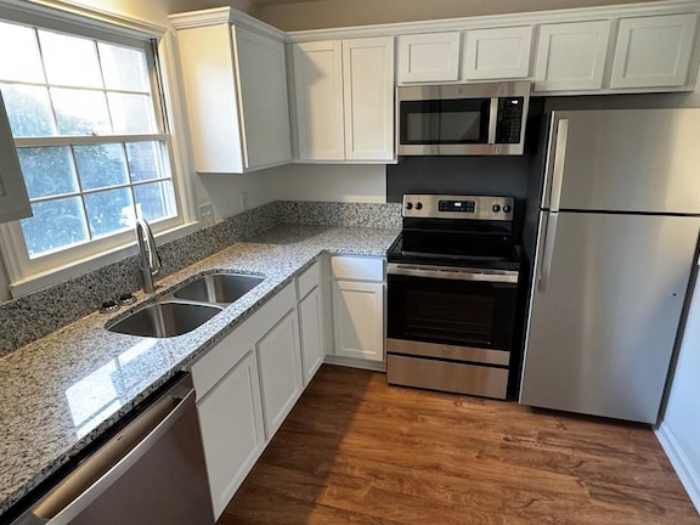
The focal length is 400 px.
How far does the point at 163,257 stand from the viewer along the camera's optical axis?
2.09m

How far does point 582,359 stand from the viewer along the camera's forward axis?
85.5 inches

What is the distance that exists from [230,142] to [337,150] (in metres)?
0.74

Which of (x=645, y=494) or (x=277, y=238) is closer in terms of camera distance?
(x=645, y=494)

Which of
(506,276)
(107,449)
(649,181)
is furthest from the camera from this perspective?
(506,276)

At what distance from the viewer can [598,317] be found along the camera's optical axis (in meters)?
2.08

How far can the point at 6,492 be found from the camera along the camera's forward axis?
0.88 meters

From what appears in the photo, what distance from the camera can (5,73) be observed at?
1449 mm

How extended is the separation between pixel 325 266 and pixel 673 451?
2.09 metres

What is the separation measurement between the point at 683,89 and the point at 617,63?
36 centimetres

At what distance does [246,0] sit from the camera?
265cm

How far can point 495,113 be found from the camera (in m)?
2.19

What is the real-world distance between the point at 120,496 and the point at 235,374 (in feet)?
1.93

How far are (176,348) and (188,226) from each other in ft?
3.33

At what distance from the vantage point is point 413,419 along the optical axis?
7.71ft

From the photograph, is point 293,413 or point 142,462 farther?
point 293,413

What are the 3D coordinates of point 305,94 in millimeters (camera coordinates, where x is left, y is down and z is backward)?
(284, -1088, -2594)

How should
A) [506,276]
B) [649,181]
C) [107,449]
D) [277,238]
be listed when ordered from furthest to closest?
[277,238] → [506,276] → [649,181] → [107,449]

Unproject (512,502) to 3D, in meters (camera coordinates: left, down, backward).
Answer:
(-0.74, 1.09, -1.82)

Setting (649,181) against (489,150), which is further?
(489,150)

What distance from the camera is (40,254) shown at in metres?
1.57

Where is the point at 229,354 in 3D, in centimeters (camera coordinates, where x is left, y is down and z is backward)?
(48, 36, -162)

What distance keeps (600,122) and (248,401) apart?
205 centimetres
